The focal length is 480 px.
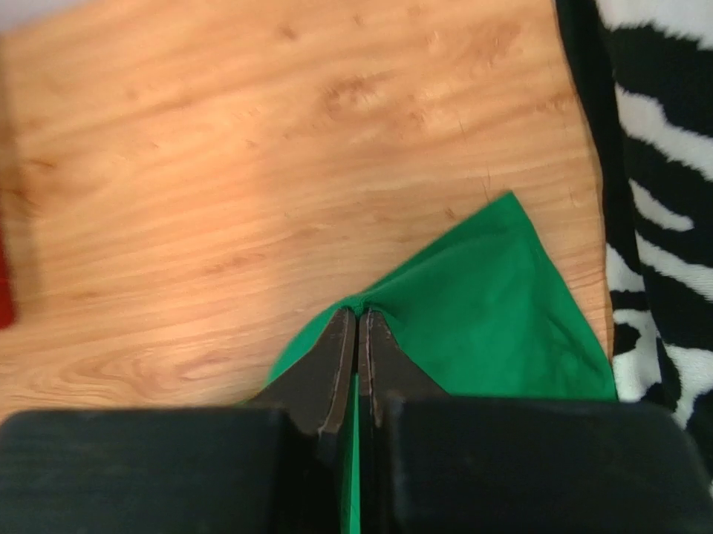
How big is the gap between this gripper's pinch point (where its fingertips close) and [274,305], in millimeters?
248

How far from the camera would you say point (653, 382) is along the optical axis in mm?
323

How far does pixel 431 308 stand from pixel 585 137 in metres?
0.16

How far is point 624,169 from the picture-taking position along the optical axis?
0.983 feet

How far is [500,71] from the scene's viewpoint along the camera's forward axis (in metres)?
0.35

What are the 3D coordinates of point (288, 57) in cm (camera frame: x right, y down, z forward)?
(-5.5, -16.9, 38.3)

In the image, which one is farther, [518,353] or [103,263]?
[103,263]

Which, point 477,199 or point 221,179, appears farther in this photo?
point 221,179

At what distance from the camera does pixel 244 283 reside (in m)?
0.39

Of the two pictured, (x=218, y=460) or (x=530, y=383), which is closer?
(x=218, y=460)

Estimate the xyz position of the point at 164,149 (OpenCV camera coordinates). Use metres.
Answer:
(-0.164, -0.101, 0.407)

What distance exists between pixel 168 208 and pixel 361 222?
16.8cm

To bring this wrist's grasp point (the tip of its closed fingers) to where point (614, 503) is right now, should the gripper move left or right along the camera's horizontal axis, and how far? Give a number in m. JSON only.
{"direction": "right", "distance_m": 0.017}

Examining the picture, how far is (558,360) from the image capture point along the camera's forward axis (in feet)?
1.10

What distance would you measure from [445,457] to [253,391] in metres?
0.38

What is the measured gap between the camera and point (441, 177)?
36.0 centimetres

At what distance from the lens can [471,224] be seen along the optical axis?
351mm

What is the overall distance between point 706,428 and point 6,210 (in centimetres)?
56.3

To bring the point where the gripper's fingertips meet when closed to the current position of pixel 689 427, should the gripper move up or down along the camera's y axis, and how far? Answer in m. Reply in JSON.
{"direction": "down", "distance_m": 0.073}

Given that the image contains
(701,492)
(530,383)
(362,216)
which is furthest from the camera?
(362,216)

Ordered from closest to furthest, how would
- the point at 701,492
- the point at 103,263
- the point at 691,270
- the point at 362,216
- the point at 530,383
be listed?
1. the point at 701,492
2. the point at 691,270
3. the point at 530,383
4. the point at 362,216
5. the point at 103,263

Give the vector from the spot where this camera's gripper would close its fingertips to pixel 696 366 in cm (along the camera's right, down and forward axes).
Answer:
(17.7, 3.5, 9.7)

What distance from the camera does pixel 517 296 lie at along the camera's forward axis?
338 millimetres

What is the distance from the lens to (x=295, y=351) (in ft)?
1.24

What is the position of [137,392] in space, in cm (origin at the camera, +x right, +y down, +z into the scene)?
(-19.1, 11.0, 41.6)

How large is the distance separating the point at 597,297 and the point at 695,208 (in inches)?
4.50

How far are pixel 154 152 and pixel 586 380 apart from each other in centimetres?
38.7
